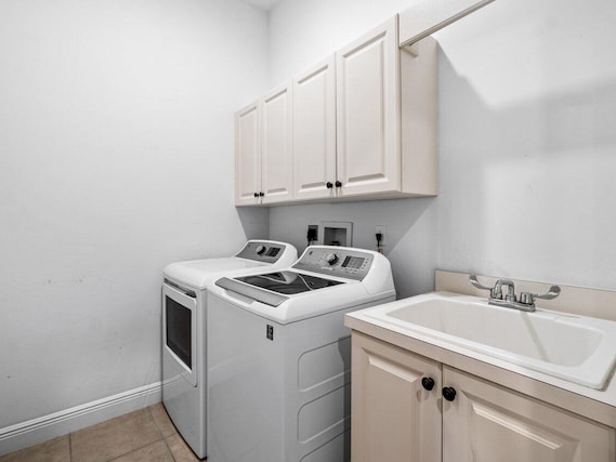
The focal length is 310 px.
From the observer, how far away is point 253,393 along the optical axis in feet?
4.13

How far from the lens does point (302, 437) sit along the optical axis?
3.89 ft

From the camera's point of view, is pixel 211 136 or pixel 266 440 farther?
pixel 211 136

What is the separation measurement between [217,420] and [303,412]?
566 millimetres

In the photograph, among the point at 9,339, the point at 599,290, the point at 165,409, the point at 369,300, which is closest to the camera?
the point at 599,290

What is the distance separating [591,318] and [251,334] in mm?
1213

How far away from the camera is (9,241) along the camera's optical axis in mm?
1701

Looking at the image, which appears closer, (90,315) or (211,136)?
(90,315)

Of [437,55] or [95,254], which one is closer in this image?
[437,55]

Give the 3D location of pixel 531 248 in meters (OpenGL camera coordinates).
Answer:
(0.88, -0.07, -1.22)

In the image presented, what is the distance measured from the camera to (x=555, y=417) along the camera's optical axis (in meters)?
0.64

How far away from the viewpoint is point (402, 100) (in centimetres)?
134

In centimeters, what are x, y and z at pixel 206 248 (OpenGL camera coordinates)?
(-76, -13, -236)

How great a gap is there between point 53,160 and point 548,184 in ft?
8.07

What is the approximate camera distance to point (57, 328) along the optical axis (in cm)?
184

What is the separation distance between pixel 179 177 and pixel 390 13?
168 cm

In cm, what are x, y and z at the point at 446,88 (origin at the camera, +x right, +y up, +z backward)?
(66, 68, -148)

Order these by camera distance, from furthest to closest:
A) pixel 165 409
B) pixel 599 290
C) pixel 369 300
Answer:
pixel 165 409 > pixel 369 300 > pixel 599 290

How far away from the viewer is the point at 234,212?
8.26 ft

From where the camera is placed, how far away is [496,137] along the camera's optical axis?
131 cm

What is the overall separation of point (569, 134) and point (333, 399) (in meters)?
1.36

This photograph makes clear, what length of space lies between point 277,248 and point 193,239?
0.64 m

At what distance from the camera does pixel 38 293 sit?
1.78 meters
